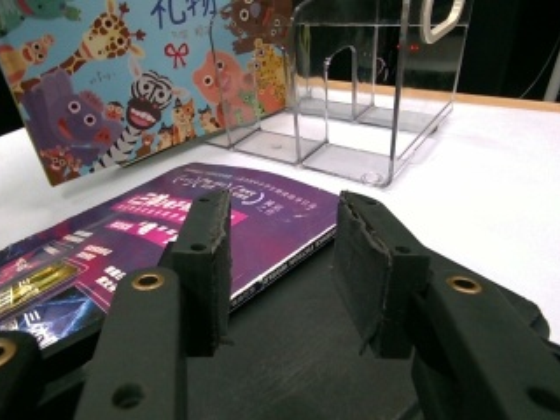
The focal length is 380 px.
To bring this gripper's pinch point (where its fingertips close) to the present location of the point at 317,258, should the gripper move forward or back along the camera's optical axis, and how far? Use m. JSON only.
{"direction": "forward", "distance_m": 0.068}

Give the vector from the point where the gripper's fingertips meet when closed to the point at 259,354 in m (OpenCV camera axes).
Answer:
(-0.008, 0.045, 0.028)

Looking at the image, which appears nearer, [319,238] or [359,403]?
[359,403]

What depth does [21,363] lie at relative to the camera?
0.053 meters

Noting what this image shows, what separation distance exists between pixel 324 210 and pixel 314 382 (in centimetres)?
9.0

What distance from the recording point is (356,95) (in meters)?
0.384

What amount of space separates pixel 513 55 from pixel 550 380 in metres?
1.786

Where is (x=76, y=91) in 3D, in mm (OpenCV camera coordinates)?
(-167, -97, 298)

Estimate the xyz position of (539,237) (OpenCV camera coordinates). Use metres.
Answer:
(0.152, 0.016, 0.234)

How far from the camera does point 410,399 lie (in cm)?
12.3

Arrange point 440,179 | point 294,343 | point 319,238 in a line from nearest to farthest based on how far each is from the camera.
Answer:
point 294,343
point 319,238
point 440,179

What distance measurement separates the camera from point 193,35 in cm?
34.6

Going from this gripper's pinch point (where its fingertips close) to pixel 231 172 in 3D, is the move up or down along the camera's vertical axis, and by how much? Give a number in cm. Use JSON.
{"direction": "up", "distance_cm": 3.4}

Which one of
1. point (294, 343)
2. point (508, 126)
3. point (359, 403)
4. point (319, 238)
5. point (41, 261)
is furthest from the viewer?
point (508, 126)

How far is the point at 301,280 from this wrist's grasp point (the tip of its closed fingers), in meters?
0.062

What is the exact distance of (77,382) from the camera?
0.200 feet

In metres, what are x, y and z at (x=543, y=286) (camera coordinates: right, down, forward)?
(0.135, 0.039, 0.204)

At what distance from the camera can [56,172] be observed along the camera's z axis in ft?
1.011

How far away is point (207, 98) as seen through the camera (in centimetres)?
37.8

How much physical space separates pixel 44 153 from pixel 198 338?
0.952 ft

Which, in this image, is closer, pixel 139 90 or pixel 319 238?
pixel 319 238

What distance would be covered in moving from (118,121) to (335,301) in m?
0.265

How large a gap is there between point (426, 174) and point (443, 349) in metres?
0.255

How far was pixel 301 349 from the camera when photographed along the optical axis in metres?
0.141

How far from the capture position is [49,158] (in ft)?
0.990

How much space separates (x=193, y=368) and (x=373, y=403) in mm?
64
